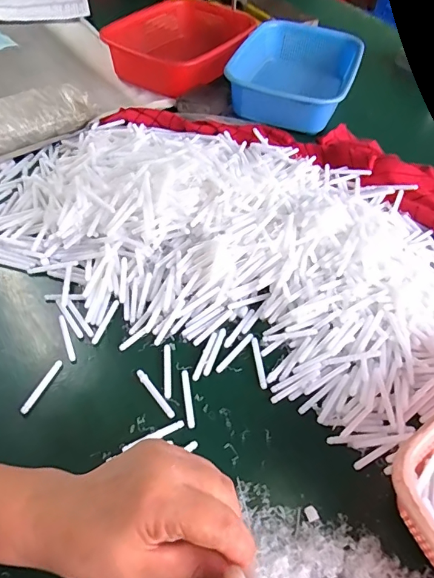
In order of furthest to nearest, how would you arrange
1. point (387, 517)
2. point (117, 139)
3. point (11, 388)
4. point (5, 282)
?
point (117, 139)
point (5, 282)
point (11, 388)
point (387, 517)

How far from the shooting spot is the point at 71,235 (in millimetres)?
530

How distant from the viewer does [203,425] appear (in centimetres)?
41.2

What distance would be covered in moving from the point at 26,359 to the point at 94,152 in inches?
12.34

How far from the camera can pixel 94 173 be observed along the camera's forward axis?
0.569 m

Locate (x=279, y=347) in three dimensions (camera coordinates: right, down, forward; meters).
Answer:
(0.067, 0.063, 0.470)

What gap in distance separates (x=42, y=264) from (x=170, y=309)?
0.168 metres

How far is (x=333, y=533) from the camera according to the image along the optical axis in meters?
0.357

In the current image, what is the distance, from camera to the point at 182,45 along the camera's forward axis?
37.31 inches

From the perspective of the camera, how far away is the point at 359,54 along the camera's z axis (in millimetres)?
802

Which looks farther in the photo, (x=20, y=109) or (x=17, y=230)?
(x=20, y=109)

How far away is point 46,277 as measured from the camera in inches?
20.18

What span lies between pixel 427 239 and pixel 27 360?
1.658 ft

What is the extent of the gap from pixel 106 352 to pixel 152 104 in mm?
481

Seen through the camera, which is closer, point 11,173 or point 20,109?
point 11,173

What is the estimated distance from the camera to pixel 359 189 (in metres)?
0.630

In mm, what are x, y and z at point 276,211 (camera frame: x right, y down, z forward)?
(75, -98, 551)

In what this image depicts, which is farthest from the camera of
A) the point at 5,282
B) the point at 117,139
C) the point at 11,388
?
the point at 117,139

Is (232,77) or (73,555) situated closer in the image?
(73,555)

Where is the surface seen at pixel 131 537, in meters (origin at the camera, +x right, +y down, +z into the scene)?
(-0.046, 0.134, 0.236)

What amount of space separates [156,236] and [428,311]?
32.5cm

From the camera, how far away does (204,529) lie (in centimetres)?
23.7

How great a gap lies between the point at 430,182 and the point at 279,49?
0.460 meters
